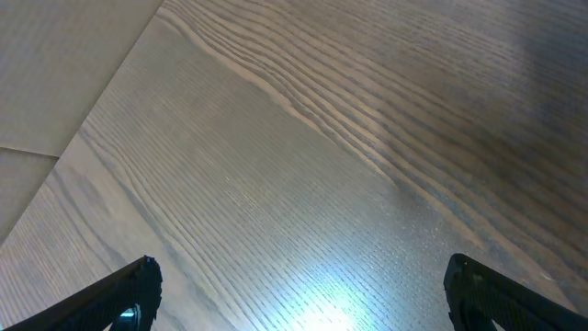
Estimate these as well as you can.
**Question:** Is point 478,32 farther from the camera than point 26,38, or is it the other way around?
**Answer:** point 26,38

**Question:** Point 542,289 vs point 175,111: is the first one farther from the camera?
**Answer:** No.

**Question:** Which of the two, point 160,122 or point 448,155, is further from the camera?
**Answer:** point 160,122

**Question:** How far apart, point to point, are point 26,38 and point 160,122? Measure in metres. Round it. Digits only.
**Answer:** 0.16

**Question:** From the viewpoint of this shot, is point 390,227 under 0.5 m away?
**Answer:** Yes.

